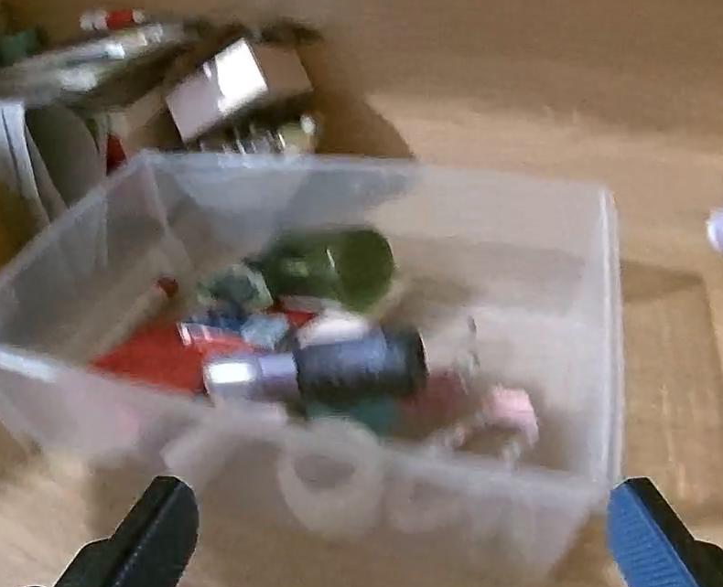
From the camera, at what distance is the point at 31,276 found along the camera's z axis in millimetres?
237

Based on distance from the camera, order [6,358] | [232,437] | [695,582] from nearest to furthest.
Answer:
[695,582] → [232,437] → [6,358]

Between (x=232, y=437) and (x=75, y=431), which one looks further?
(x=75, y=431)

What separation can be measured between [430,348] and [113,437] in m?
0.152

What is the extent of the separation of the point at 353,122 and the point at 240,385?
0.243 metres

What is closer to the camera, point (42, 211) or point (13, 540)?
point (13, 540)

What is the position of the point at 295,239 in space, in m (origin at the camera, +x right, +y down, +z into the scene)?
(-0.032, -0.027, 0.275)

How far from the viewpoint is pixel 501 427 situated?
22.7cm

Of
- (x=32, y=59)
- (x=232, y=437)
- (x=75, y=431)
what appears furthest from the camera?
(x=32, y=59)

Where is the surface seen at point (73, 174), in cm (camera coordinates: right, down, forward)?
(-18.4, -7.8, 32.2)

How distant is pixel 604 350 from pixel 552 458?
0.228 ft

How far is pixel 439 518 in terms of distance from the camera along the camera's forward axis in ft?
0.509

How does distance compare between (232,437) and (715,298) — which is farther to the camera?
(715,298)

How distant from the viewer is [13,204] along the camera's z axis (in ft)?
1.025

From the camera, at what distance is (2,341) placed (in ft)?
0.724

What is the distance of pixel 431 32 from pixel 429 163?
96 millimetres

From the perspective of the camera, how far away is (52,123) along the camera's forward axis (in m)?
0.297

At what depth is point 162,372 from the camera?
23.6 centimetres

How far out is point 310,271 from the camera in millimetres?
263

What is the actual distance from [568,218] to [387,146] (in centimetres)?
18.5

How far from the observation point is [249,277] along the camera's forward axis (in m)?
0.295

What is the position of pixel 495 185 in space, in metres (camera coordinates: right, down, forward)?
(0.061, -0.050, 0.250)

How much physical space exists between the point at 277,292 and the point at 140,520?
0.642 ft
